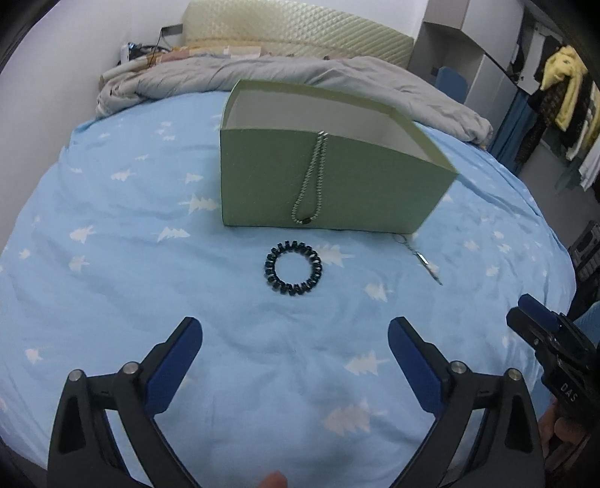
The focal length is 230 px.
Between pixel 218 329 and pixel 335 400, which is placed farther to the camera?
pixel 218 329

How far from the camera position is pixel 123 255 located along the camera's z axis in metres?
0.187

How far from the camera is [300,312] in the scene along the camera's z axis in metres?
0.189

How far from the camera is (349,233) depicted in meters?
0.253

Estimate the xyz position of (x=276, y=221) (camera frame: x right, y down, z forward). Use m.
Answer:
(-0.019, -0.031, 0.234)

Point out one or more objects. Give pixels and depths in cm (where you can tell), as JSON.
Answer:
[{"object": "quilted headboard", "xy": [300, 33]}, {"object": "open green box", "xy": [375, 184], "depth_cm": 20.8}, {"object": "grey blanket", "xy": [262, 75], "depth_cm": 51.8}, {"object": "beaded chain", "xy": [320, 176]}, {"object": "black spiral bracelet", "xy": [293, 268]}]

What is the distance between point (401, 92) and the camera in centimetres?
66.5

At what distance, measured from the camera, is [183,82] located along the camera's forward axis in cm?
46.5

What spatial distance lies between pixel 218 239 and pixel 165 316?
0.092 meters

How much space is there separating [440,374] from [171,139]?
452 mm

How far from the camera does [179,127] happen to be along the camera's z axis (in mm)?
361

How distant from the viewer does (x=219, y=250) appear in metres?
0.212

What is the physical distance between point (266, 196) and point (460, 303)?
0.249 metres

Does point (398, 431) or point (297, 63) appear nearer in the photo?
point (398, 431)

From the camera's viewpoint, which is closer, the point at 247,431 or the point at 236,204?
the point at 247,431

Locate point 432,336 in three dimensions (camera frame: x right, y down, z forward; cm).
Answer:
(13.4, 8.2, 18.7)

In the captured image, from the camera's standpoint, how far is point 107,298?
15.7 cm

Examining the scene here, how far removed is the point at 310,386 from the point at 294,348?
3.3 centimetres
